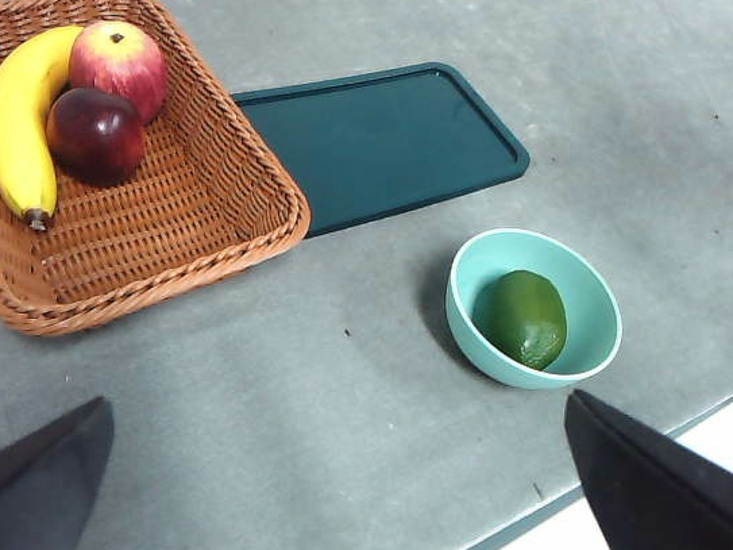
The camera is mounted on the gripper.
Operator: Would a hand coming straight in from the right edge of the frame pass the banana at (19, 115)'s horizontal position before reaching the avocado at (521, 318)'s?
A) no
B) yes
Robot: A
Operator: Which side edge, right or left, would the banana at (19, 115) leave the frame through if it took the longest horizontal path out?
A) left
B) right
Robot: B
Operator: Which side should I shove the bowl at (591, 350) from, right or left, so it slides out of the frame across the more distant side edge?
A) left
B) right
Robot: B
Operator: From the camera's own point of view, is the dark maroon fruit at (96, 134) toward its left or right?
A) left
B) right
Robot: A
